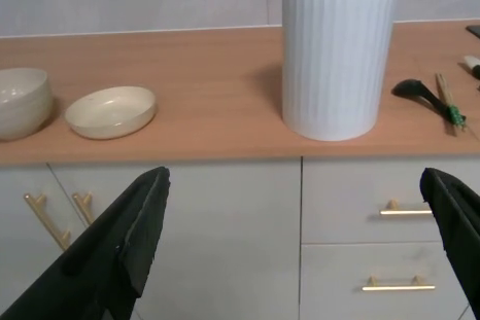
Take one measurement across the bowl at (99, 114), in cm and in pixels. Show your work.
Real size ≈ 12.6 cm
Edges: (68, 122), (154, 103)
Size in pixels = sqrt((154 - 68)^2 + (122 - 103)^2) = 88 px
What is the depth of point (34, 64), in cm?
73.4
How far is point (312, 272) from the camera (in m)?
0.681
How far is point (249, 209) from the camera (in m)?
0.561
